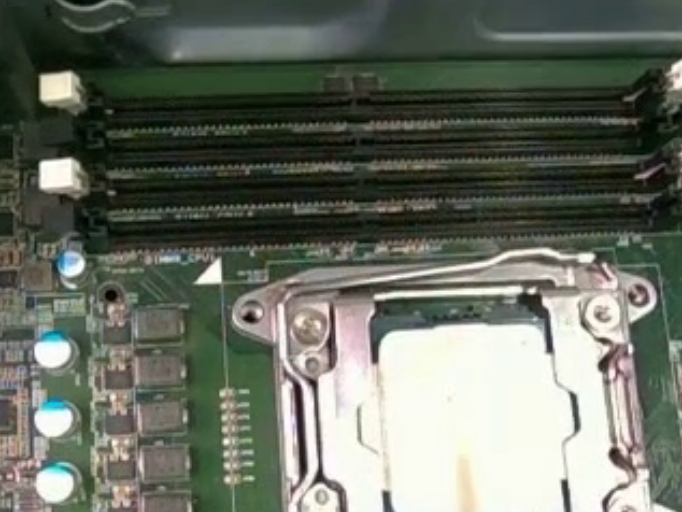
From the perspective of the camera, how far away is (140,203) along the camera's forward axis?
0.197m

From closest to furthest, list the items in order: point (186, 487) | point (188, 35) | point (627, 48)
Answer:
point (186, 487), point (188, 35), point (627, 48)

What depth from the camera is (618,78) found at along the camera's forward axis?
22.7 centimetres

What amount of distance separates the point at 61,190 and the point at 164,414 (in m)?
0.054

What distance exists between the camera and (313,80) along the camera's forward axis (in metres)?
0.215

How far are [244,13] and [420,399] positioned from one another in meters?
0.097

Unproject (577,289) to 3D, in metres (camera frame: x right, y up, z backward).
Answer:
(0.055, -0.008, -0.206)

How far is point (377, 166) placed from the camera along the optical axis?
211mm

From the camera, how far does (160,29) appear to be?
20.2cm

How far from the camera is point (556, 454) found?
0.193 metres

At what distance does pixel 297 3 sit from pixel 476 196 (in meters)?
0.062

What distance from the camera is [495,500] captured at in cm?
18.8

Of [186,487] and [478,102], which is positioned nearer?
[186,487]

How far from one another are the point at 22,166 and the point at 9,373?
0.161 feet

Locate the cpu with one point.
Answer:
(467, 422)

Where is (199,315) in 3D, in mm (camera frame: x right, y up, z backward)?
(-33, -14, -196)

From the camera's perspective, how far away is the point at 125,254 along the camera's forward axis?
196mm

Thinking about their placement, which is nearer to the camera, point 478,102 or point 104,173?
point 104,173
